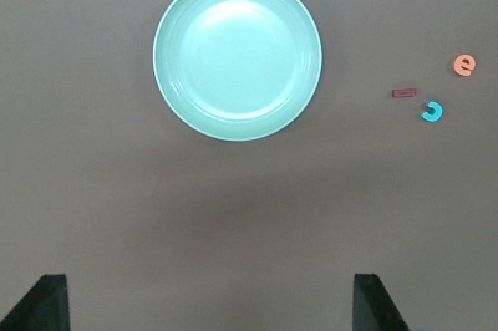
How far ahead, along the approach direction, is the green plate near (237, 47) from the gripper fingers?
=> The remaining forward travel before the fingers are even with the green plate near (237, 47) is 426 millimetres.
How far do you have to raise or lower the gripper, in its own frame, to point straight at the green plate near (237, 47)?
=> To bring the jaws onto the green plate near (237, 47) vertically in the wrist view, the gripper should travel 91 millimetres up.
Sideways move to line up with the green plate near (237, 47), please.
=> To be in line with the green plate near (237, 47), the fingertips should slide 3 millimetres to the right.
